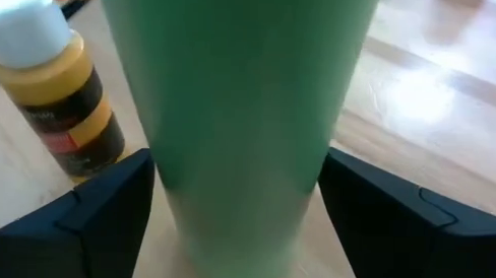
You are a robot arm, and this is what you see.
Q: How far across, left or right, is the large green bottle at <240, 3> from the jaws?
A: Left: 7 mm.
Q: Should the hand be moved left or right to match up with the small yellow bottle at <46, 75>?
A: Left.
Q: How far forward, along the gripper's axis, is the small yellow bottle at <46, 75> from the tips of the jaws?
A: 14 mm.
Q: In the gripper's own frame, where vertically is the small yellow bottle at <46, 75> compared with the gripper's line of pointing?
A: Up: 26 mm.
